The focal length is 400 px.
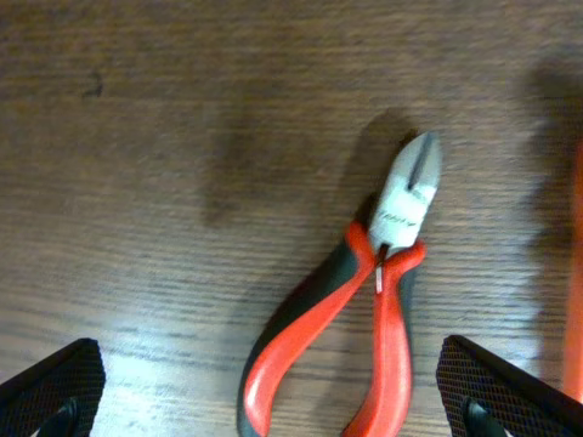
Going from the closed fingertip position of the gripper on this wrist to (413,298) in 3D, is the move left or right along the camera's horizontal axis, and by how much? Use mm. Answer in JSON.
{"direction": "right", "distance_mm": 43}

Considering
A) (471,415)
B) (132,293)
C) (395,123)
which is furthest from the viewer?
(132,293)

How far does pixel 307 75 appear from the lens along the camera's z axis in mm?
106

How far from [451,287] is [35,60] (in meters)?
0.140

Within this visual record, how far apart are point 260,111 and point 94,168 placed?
0.055 meters

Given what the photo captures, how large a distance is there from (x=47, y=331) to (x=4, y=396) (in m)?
0.087

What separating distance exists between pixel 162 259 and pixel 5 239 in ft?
0.184

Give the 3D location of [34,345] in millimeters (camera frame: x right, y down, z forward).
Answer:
(-95, 47, 141)

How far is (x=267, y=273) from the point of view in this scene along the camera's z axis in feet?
0.407

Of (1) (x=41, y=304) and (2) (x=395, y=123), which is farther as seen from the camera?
(1) (x=41, y=304)

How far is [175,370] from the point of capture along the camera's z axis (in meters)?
0.138

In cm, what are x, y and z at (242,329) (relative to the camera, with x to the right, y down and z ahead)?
(-1.7, 3.7, 13.1)

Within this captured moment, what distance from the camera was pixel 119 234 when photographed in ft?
0.409

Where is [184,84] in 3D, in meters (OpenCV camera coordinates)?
(-0.030, -0.038, 0.110)

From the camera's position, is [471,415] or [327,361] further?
[327,361]

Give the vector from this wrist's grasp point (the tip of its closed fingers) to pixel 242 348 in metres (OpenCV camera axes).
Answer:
(-0.011, 0.010, 0.038)

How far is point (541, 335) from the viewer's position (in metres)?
0.122

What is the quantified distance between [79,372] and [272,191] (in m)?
0.067

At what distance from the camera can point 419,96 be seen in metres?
0.105

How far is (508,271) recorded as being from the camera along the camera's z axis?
0.117 meters

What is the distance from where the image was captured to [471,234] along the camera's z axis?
11.5 centimetres

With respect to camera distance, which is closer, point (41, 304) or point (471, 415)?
point (471, 415)

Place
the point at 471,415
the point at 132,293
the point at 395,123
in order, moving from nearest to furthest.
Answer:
the point at 471,415 → the point at 395,123 → the point at 132,293

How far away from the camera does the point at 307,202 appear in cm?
11.6

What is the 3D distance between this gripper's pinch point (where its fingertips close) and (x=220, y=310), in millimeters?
39

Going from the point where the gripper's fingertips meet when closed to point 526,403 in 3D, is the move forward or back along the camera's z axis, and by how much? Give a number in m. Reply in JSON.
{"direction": "back", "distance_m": 0.029}

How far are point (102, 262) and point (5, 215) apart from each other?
0.119 feet
